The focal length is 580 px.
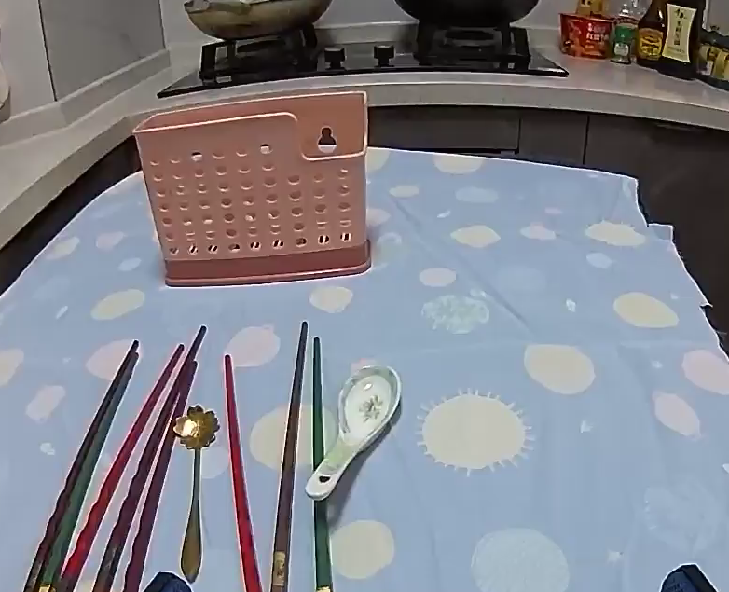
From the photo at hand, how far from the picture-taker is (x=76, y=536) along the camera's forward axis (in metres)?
0.281

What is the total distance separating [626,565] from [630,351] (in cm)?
18.7

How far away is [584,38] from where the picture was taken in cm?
120.9

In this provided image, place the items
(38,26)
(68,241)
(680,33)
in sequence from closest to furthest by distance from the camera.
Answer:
(68,241) → (38,26) → (680,33)

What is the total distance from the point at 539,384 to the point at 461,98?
2.234 ft

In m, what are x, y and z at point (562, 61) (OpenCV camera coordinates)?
(0.411, -0.536, 1.151)

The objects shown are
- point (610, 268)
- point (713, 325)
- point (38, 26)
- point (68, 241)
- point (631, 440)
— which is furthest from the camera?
point (38, 26)

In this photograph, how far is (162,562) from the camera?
0.265m

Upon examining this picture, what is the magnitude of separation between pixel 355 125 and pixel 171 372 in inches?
9.94

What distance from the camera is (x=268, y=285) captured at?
1.604 feet

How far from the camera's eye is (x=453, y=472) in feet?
1.001

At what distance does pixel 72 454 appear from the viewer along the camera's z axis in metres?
0.336

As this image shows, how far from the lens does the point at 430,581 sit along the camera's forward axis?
247 mm

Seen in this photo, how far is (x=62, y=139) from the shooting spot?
868mm

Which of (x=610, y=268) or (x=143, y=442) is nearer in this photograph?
(x=143, y=442)

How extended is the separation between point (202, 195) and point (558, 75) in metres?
0.778

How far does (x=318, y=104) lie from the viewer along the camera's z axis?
0.479 m

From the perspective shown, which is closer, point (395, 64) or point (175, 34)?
point (395, 64)

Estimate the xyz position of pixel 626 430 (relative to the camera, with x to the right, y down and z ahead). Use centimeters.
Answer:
(16.1, 7.9, 32.3)

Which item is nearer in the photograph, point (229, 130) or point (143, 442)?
point (143, 442)

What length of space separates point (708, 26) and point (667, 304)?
1.248 meters

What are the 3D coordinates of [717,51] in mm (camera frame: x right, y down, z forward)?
(771, -613, 1072)

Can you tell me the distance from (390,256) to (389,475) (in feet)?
0.826
